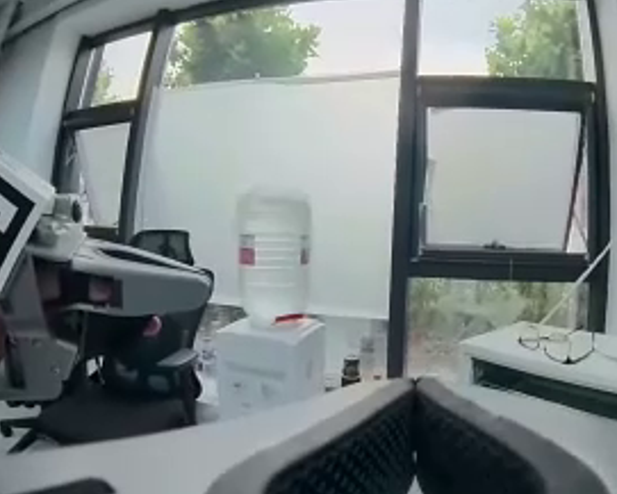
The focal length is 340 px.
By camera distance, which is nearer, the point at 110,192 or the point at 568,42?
the point at 568,42

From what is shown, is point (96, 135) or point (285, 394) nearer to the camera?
point (285, 394)

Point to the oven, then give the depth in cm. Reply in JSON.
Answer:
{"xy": [579, 381], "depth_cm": 40.0}

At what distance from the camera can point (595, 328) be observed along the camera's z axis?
3.828ft

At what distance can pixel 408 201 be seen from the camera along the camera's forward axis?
144.6 centimetres

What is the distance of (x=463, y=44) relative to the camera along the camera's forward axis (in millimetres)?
1428

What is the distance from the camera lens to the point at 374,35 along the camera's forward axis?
62.01 inches

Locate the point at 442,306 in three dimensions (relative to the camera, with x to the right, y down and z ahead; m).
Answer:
(0.627, 0.296, 1.557)

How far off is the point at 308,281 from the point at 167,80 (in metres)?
1.731

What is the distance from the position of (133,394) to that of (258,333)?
624mm

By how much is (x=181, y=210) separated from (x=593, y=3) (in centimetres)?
248.2

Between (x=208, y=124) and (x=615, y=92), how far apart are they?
6.833ft

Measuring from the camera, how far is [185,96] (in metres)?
2.026

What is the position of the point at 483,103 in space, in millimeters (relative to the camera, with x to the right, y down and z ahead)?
(787, -671, 1362)

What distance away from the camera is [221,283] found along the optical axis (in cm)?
192.7

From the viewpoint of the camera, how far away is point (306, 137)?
5.601ft

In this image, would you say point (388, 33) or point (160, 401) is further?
point (388, 33)

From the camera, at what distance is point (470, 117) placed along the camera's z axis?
1.466 meters
